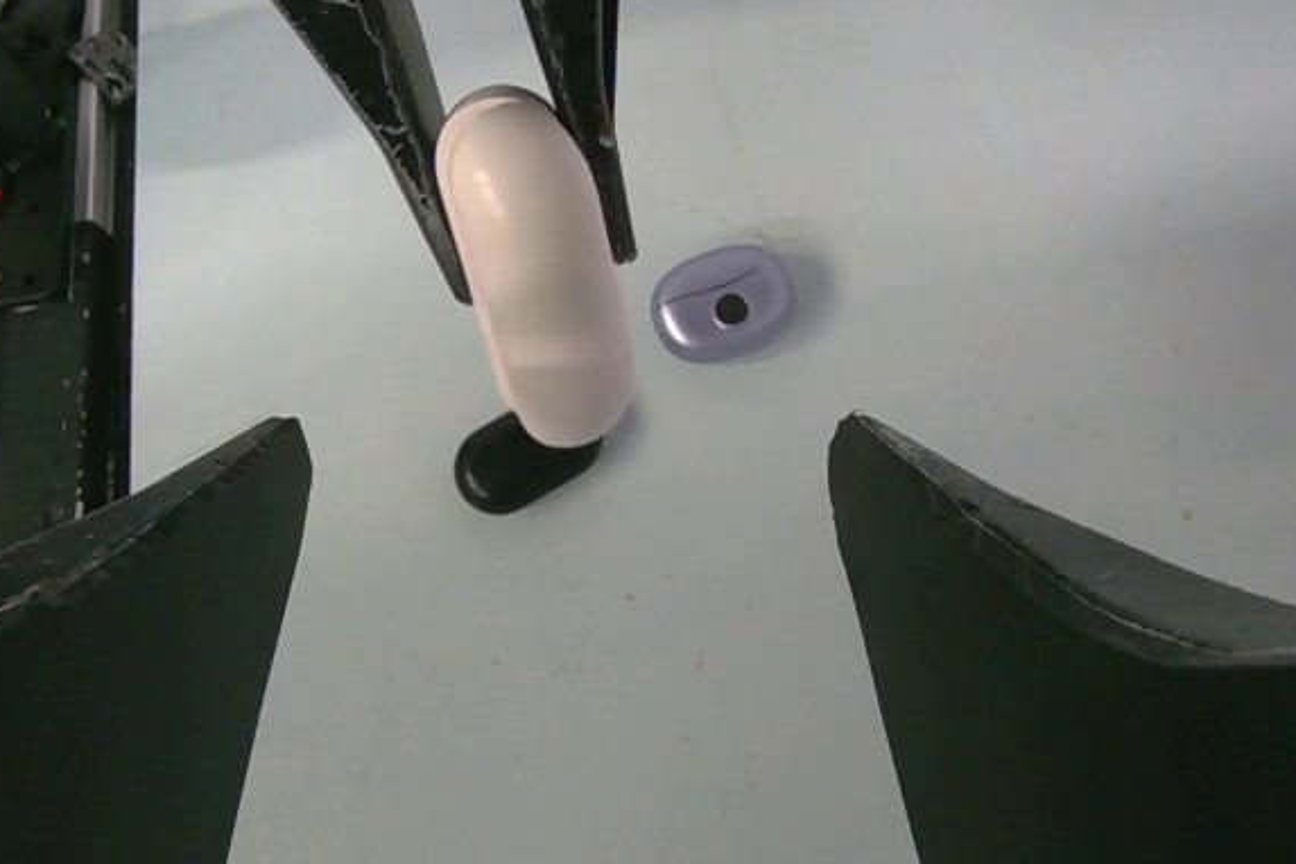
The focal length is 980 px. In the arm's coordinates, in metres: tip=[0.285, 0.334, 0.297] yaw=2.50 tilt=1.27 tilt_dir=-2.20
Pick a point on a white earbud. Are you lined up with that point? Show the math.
White earbud: pixel (512, 173)
Going straight down, the gripper lands at: (603, 613)
Error right in the image ≈ -0.010 m
Error up in the image ≈ 0.043 m
Image right, in the arm's axes = (cos(yaw), sin(yaw)) = (cos(2.50), sin(2.50)) = (-0.801, 0.598)
Image up, in the arm's axes = (-sin(yaw), cos(yaw)) = (-0.598, -0.801)
Move = error right × image right + error up × image up = -0.010 × (-0.801, 0.598) + 0.043 × (-0.598, -0.801) = (-0.018, -0.040) m
New position = tip + move = (0.285, 0.334) + (-0.018, -0.040) = (0.267, 0.294) m
Length of the move = √((-0.018)² + (-0.040)²) = 0.044 m
Lined up (within 0.02 m)? 0.044 ≥ 0.02, so no
